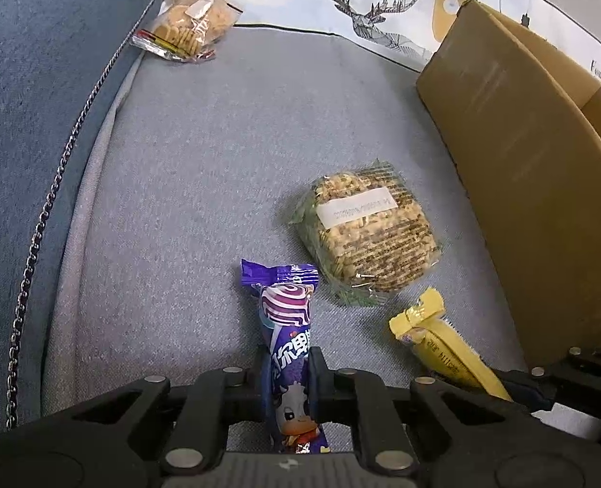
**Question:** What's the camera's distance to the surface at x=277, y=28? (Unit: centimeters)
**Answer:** Around 34.4 centimeters.

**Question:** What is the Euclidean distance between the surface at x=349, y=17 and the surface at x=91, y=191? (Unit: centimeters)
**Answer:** Around 42.1 centimeters.

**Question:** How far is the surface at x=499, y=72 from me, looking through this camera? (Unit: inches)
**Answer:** Around 9.3 inches.

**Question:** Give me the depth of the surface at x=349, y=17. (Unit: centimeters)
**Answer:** Around 42.7 centimeters.

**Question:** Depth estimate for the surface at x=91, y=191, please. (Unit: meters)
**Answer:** Around 0.188 meters.

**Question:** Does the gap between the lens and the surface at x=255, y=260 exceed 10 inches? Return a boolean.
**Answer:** False

